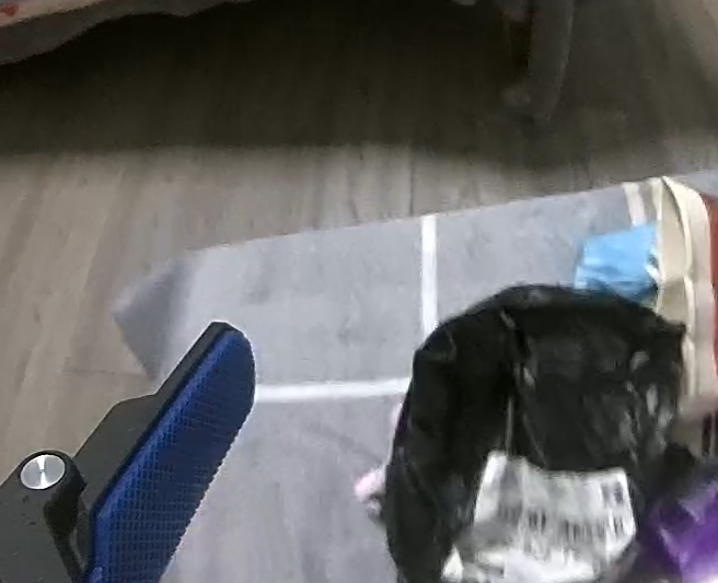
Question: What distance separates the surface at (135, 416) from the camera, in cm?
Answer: 9.5 centimeters

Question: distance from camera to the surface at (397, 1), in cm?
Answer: 86.1 centimeters

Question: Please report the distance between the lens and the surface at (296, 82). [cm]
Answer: 80.7 centimeters

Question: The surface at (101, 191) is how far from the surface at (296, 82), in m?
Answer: 0.279 meters

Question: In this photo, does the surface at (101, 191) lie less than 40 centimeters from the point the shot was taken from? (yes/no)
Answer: no

